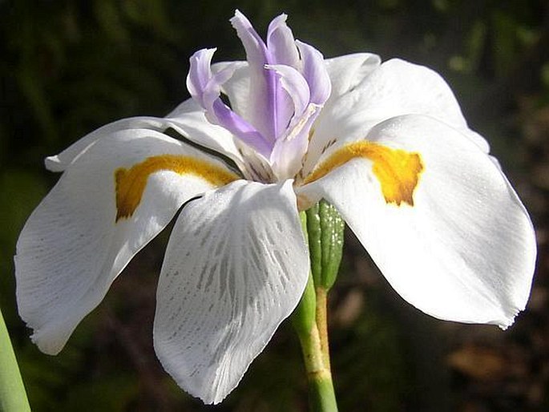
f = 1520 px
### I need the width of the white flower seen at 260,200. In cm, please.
9.1 cm.

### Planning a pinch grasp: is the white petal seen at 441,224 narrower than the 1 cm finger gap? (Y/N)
N.

